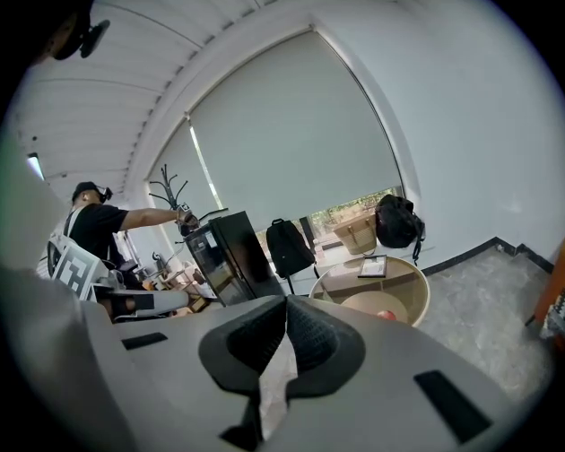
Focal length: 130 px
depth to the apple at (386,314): 37 centimetres.
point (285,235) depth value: 128 centimetres.
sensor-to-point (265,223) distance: 147 centimetres.
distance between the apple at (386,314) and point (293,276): 96 centimetres.
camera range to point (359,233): 101 centimetres.
